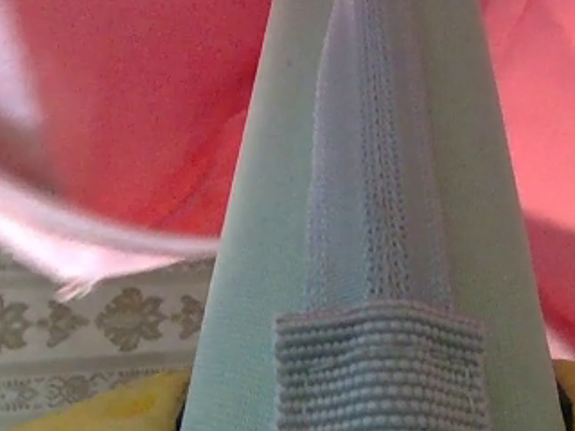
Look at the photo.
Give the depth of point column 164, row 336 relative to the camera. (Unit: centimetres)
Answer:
Its depth is about 80.3 cm.
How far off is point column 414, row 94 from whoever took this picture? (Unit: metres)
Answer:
Maybe 0.089 m.
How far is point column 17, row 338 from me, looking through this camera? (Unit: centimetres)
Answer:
Estimated at 75.5 cm.
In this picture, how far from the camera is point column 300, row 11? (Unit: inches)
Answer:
Maybe 4.3 in.
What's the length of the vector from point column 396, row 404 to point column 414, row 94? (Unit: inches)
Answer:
My estimate is 1.6 in.
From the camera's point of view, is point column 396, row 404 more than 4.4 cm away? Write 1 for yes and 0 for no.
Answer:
1
